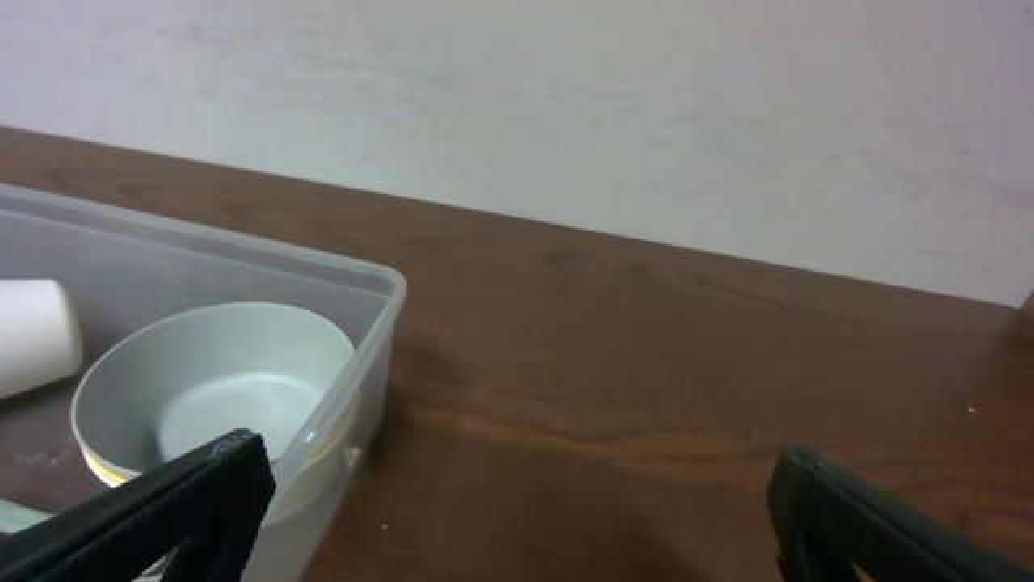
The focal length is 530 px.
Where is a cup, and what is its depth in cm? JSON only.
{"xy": [31, 333], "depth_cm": 27.5}
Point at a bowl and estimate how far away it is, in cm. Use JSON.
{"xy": [210, 380], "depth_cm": 28.8}
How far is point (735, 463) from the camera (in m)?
0.336
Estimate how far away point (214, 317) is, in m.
0.276
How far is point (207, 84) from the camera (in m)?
0.566
